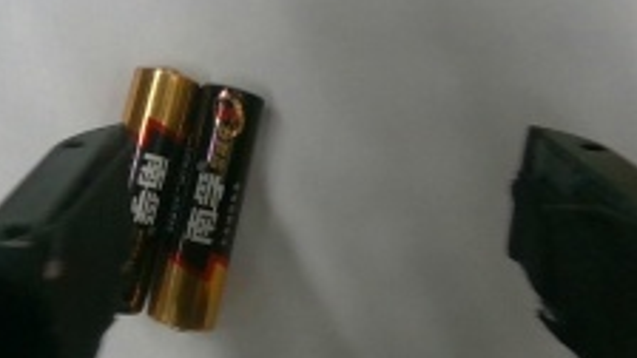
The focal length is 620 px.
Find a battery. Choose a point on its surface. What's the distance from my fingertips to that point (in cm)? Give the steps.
Where the fingertips would meet: pixel (309, 171), depth ≈ 11.2 cm
Battery: pixel (200, 225), depth ≈ 12.3 cm
Ahead = object depth - fingertip depth = 12.3 - 11.2 = 1.1 cm
Right of the fingertips ≈ -2.1 cm
Down from the fingertips ≈ 1.1 cm
Distance = sqrt(ahead^2 + right^2 + down^2) = sqrt(1.1^2 + (-2.1)^2 + 1.1^2) = 2.6 cm
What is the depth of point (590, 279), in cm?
7.9
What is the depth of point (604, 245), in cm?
7.6
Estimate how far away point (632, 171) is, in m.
0.081
